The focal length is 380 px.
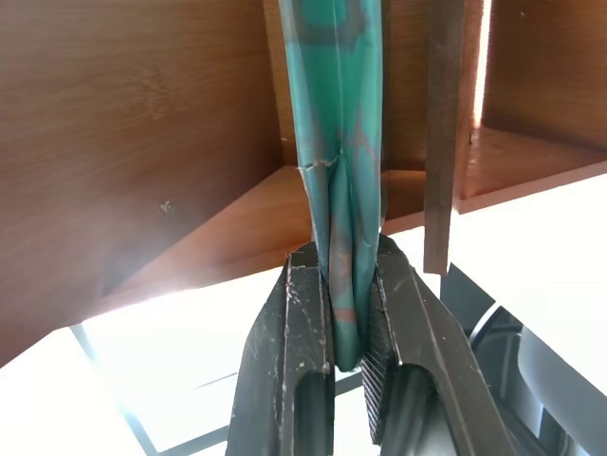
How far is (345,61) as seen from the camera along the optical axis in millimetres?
63

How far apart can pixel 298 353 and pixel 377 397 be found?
0.060 ft

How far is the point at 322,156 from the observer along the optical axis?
6.7cm

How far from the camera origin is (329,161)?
6.7 centimetres

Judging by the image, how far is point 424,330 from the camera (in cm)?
6.4

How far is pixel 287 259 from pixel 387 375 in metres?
0.032

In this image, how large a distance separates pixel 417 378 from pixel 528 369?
0.506 m

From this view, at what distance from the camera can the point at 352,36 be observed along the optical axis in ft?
0.201

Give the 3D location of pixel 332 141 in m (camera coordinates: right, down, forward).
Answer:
(0.005, -0.016, 0.066)

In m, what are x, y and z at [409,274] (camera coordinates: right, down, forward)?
(0.021, 0.009, 0.074)

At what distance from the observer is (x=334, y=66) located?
2.50 inches

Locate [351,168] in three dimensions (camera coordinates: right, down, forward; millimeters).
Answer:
(9, -11, 67)

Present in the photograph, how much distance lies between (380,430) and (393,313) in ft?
0.076

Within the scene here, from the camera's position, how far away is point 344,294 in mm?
70

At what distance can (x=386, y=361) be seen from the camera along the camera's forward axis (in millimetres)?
62

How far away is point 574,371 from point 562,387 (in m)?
0.035

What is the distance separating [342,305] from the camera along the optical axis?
0.231ft
